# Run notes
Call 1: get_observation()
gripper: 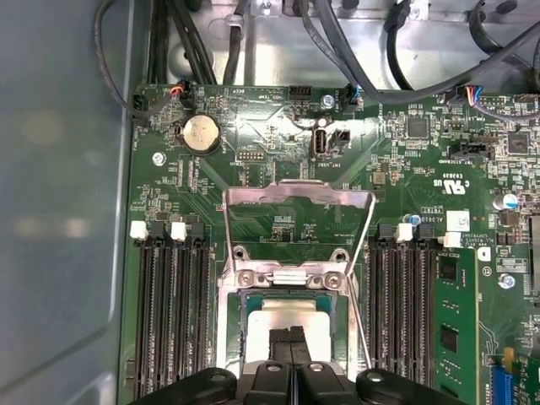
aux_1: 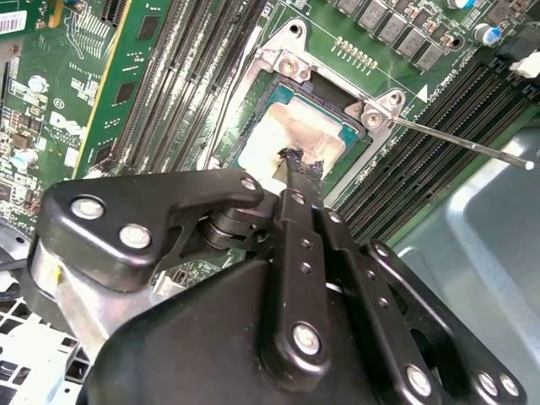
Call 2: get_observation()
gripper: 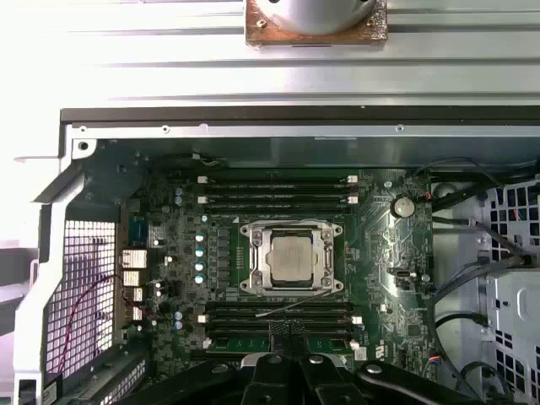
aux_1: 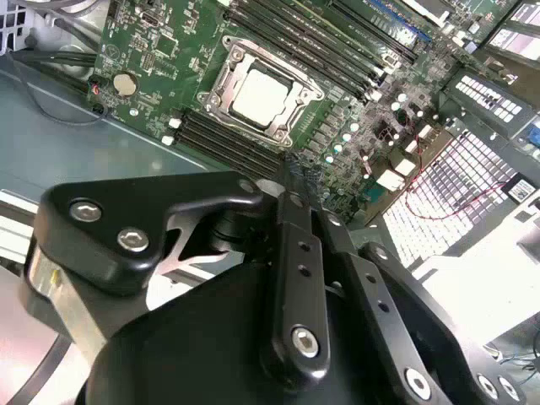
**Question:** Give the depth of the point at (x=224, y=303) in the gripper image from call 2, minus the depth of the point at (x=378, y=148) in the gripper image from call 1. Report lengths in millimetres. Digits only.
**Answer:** 93

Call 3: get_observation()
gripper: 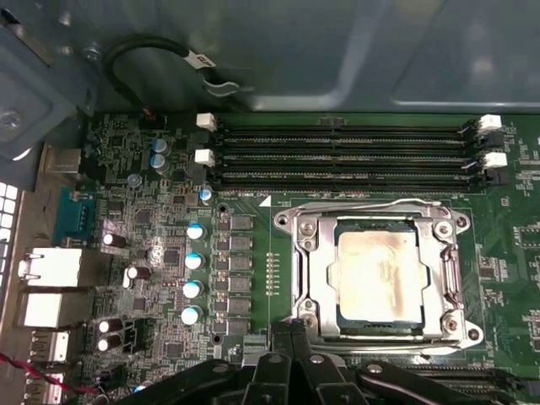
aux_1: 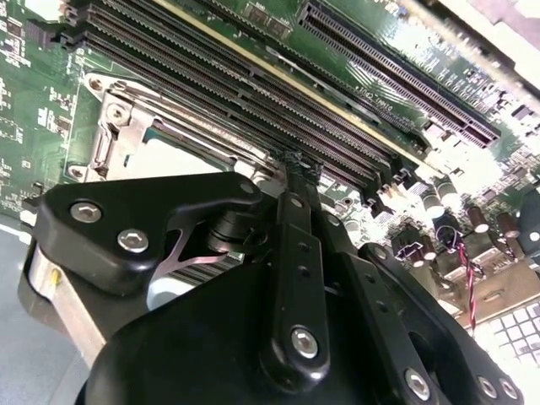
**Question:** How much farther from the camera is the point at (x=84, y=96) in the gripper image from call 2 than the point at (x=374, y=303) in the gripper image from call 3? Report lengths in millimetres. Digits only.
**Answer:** 70

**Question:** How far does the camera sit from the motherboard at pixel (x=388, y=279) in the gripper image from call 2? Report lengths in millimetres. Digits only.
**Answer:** 286

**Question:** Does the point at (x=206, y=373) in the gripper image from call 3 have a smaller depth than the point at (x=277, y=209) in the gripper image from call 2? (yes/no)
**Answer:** yes

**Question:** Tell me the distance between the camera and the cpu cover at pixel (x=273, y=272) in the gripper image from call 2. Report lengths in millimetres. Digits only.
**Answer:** 273

